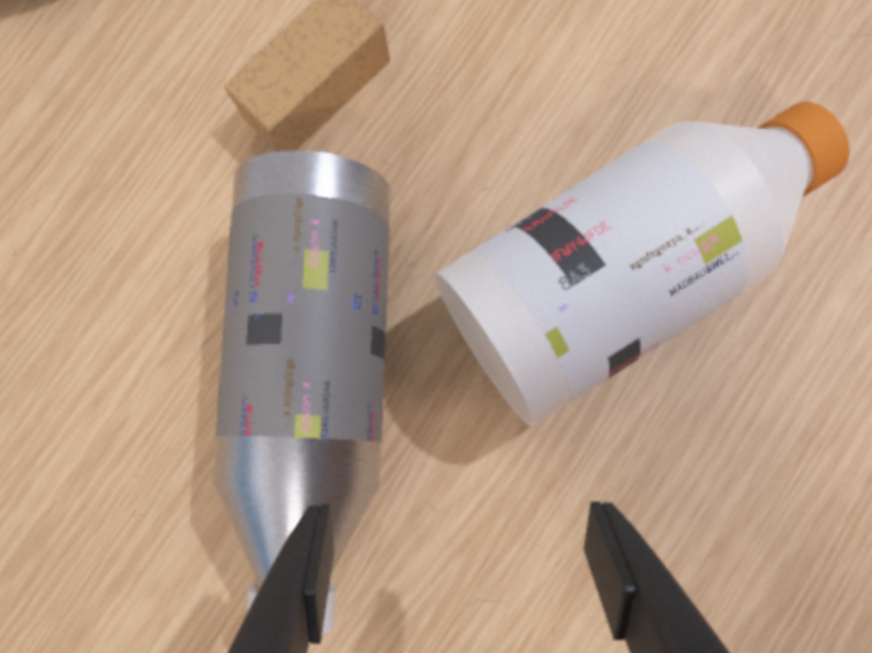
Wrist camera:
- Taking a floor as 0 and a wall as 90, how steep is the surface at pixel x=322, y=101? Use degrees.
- ~90 deg
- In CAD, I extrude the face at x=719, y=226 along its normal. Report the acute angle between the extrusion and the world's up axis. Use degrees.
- ~20 deg
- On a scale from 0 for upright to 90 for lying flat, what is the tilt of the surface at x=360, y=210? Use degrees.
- ~41 deg
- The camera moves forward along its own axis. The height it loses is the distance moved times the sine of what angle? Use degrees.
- ~78 deg
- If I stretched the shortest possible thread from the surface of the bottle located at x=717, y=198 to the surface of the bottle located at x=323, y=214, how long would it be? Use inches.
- ~0.7 inches
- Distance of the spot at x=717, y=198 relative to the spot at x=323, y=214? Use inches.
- ~4.9 inches
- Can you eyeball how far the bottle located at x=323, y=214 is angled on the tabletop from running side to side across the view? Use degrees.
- ~89 deg
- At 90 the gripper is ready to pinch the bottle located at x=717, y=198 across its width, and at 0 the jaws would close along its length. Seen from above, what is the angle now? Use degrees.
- ~32 deg
